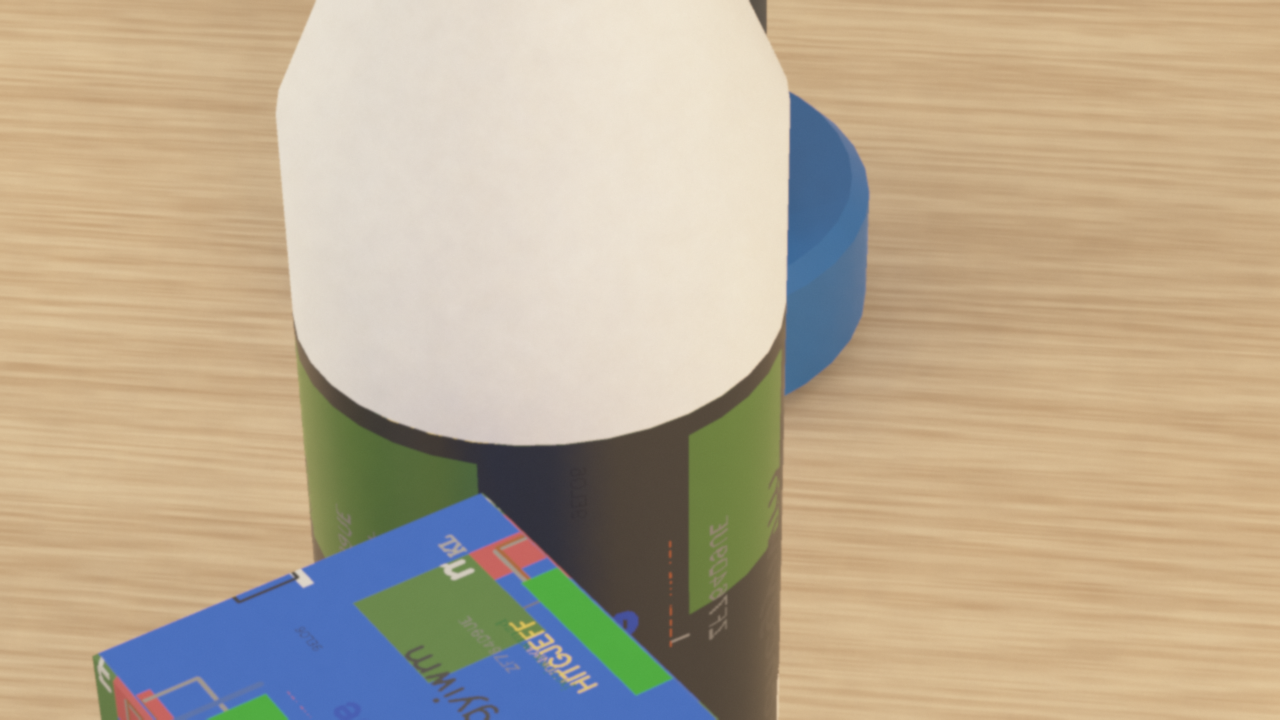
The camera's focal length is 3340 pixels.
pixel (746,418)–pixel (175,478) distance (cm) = 25.0
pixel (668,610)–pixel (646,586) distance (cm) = 0.7
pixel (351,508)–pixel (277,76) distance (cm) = 36.8
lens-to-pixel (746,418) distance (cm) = 50.2
